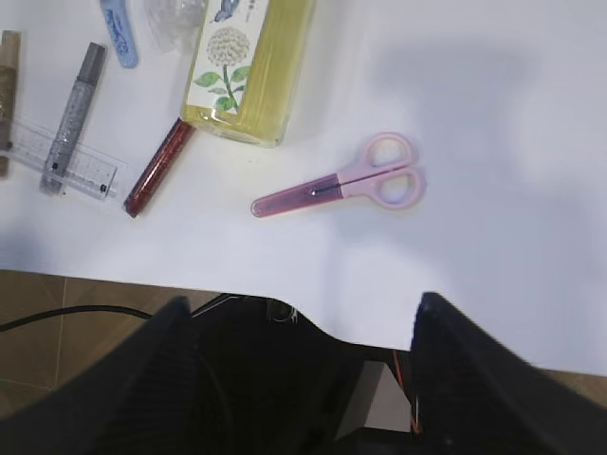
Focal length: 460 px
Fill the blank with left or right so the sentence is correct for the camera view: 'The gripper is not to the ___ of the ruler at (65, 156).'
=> left
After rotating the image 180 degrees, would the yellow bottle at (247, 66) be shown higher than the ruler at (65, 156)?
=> no
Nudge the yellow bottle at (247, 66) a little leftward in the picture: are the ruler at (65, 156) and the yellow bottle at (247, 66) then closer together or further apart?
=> closer together
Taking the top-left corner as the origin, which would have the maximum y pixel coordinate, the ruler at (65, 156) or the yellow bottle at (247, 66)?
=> the ruler
